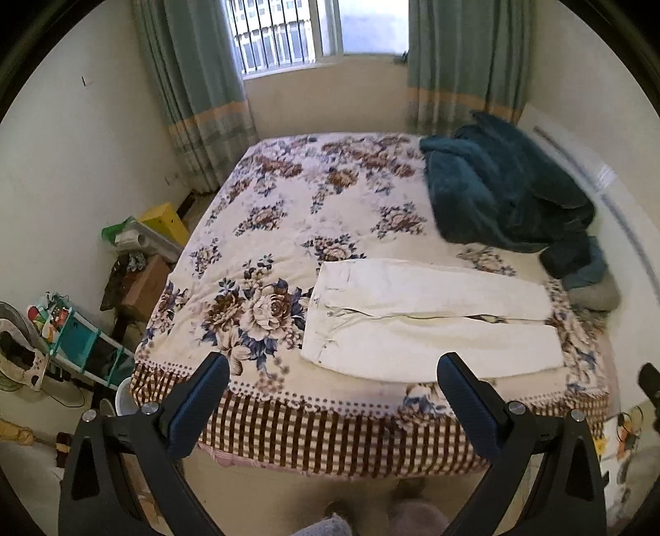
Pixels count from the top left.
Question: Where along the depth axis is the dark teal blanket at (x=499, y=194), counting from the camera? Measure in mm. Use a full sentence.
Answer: The range from the camera to the dark teal blanket at (x=499, y=194) is 731 millimetres.

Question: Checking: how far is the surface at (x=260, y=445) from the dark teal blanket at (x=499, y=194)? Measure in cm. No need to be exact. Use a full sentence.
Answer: The direct distance between the surface at (x=260, y=445) and the dark teal blanket at (x=499, y=194) works out to 111 centimetres.

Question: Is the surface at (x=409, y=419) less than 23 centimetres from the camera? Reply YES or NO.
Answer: NO

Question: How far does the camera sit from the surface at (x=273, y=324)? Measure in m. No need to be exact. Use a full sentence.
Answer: The surface at (x=273, y=324) appears at a camera distance of 0.71 metres.

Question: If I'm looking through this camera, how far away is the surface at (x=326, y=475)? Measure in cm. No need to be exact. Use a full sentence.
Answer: In camera coordinates, the surface at (x=326, y=475) has a depth of 48 centimetres.

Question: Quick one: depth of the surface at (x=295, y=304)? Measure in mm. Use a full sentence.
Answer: The surface at (x=295, y=304) sits 740 millimetres from the camera.

